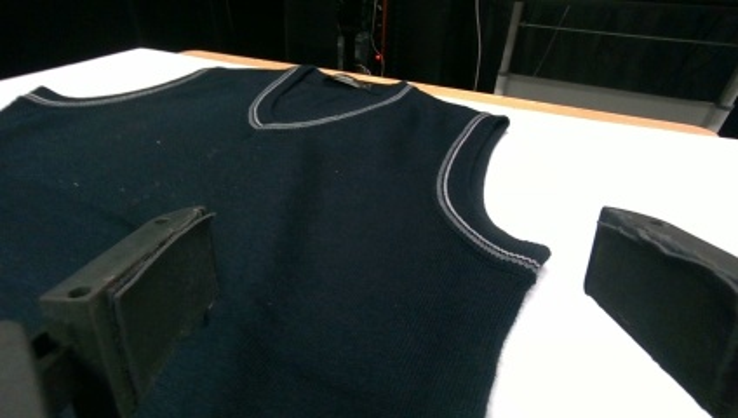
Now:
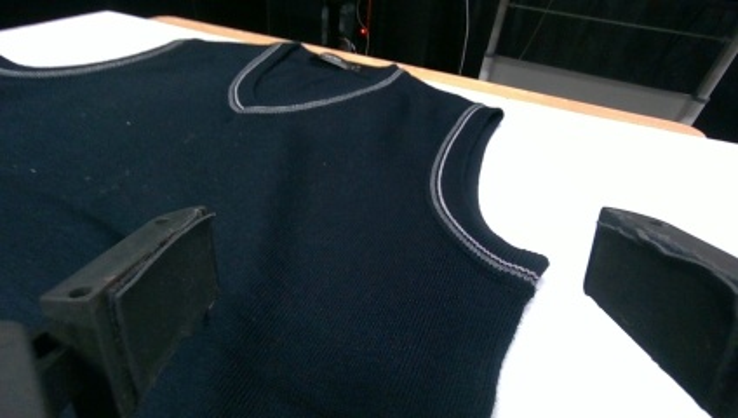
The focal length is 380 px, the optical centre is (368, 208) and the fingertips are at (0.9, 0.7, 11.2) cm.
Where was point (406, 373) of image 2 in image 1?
[409, 348]
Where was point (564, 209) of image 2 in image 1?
[568, 206]
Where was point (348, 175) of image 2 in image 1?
[359, 180]
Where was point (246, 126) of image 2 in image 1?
[264, 140]
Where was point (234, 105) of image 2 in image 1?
[253, 123]
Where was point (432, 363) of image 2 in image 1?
[434, 340]
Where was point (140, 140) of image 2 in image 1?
[168, 156]
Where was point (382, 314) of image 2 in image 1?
[388, 299]
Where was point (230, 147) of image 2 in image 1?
[250, 159]
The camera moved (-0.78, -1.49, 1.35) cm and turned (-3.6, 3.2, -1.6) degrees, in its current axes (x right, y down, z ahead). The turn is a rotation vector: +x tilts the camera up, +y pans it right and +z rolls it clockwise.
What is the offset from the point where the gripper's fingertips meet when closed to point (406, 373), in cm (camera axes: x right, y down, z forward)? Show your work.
In image 1: (409, 348)
Lens distortion: small
With the camera's turn undone = (409, 348) rotated by (3.6, -3.2, 1.6) degrees = (384, 322)
Parallax in y = 322 - 373 = -51 px
Pixels from centre = 322 - 208 = 114 px
Depth = (focal length * move down - pixels from centre * move ahead) / parallax = (380 * (-1.49) - 114 * 1.35) / (-51) = (-566.2 - 153.9) / (-51) = -720.1 / (-51) = 14.1 cm
Right of the camera = (x - centre x) * depth / focal length = (406 - 368) * 14.1 / 380 = 1.4 cm
Down from the camera = (y - centre y) * depth / focal length = (373 - 208) * 14.1 / 380 = 6.1 cm
Offset = (right, down, depth) - fingertips = (1.4, 6.1, 14.1) - (0.9, 0.7, 11.2) = (0.5, 5.4, 2.9) cm
Would closing now pinch that exact spot? no
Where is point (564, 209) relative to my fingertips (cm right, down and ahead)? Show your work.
In image 1: (568, 206)
Lens distortion: small
With the camera's turn undone = (568, 206) rotated by (3.6, -3.2, 1.6) degrees = (542, 188)
Parallax in x = 542 - 564 = -22 px
Pixels from centre = 542 - 368 = 174 px
Depth = (focal length * move right - pixels from centre * move ahead) / parallax = (380 * (-0.78) - 174 * 1.35) / (-22) = (-296.4 - 234.9) / (-22) = -531.3 / (-22) = 24.1 cm
Right of the camera: about 12.6 cm
Down from the camera: about 0.1 cm
Offset = (right, down, depth) - fingertips = (12.6, 0.1, 24.1) - (0.9, 0.7, 11.2) = (11.7, -0.6, 12.9) cm
Would closing now pinch that exact spot? no
